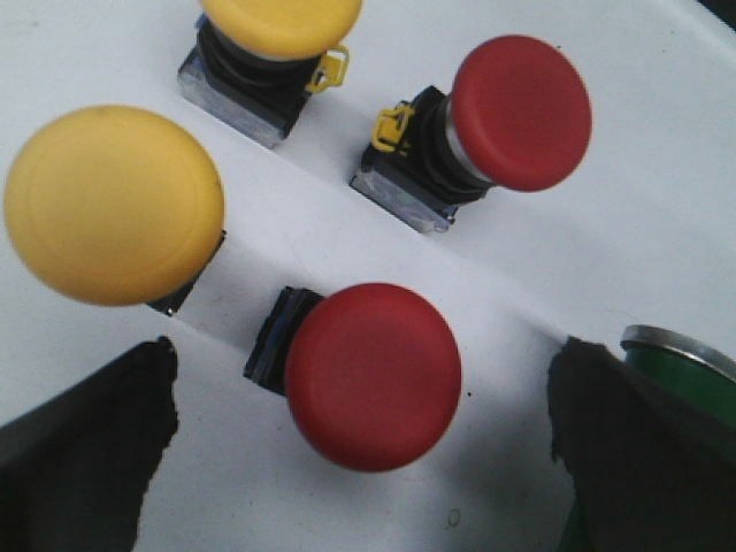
Before approaching the yellow button near (116,201), the arm must first move 4.7 centimeters to the left and 4.3 centimeters up.
The red button near (374,357) lies ahead of the gripper tips, along the gripper axis, by 0.8 centimeters.
To bring the jaws onto the red button near (374,357) vertically in the wrist view, the gripper should travel 0.9 centimeters up.
Projected onto the approach axis, the distance from the fingertips to the yellow button near (116,201) comes to 0.7 centimeters.
